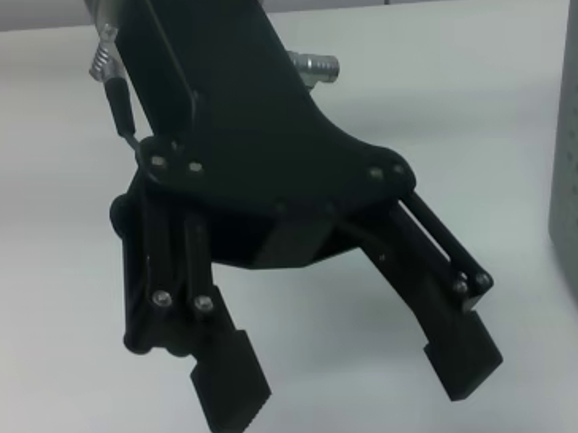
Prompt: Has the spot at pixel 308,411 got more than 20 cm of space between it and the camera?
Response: Yes

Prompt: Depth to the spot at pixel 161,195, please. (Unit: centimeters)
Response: 24.9 cm

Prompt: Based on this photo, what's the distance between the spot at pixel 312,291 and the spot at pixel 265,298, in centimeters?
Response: 2.1 cm

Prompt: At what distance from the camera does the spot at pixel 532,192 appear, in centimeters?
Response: 48.8 cm

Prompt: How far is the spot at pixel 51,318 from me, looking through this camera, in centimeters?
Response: 42.1 cm

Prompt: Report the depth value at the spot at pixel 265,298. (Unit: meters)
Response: 0.425 m

